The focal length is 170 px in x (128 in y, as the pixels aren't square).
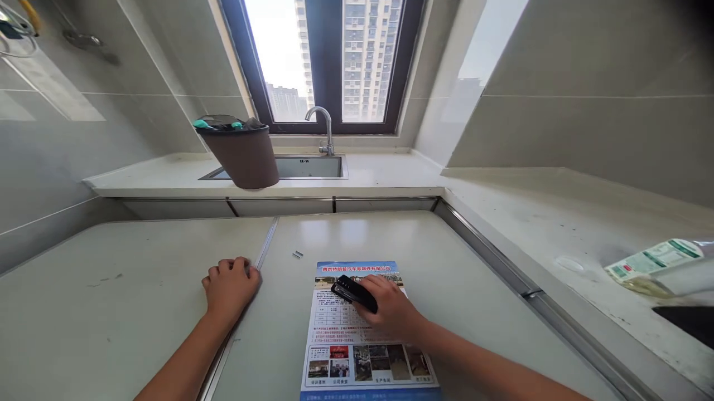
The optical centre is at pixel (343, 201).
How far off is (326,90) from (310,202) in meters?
0.84

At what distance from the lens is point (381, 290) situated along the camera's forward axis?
1.102 ft

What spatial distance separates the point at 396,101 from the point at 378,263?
1089 millimetres

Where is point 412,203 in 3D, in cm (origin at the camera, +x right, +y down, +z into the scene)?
(29.2, 1.0, 73.0)

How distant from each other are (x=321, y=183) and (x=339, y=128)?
2.031 feet

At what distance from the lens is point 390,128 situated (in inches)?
41.18

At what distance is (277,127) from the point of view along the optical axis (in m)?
1.03

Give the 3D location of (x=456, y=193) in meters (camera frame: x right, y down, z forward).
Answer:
(0.397, -0.038, 0.604)

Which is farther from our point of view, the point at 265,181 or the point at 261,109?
the point at 261,109

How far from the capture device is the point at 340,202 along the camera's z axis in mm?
718

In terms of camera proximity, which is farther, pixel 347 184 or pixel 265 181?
pixel 347 184

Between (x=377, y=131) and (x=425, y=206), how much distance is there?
69.6 cm

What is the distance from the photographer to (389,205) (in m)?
0.72

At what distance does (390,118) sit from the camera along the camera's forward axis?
1.01 metres

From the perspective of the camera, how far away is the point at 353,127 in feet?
3.53

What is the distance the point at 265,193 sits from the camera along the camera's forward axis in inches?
25.59

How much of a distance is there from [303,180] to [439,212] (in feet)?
1.90

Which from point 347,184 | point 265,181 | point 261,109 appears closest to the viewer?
point 265,181

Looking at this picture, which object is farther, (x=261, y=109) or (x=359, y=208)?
(x=261, y=109)

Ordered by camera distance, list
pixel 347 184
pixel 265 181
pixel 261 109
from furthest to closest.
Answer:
pixel 261 109
pixel 347 184
pixel 265 181

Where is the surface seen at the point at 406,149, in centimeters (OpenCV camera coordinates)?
(39.2, -42.1, 106.0)

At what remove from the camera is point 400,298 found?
1.073 ft

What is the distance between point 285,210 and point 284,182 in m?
0.15
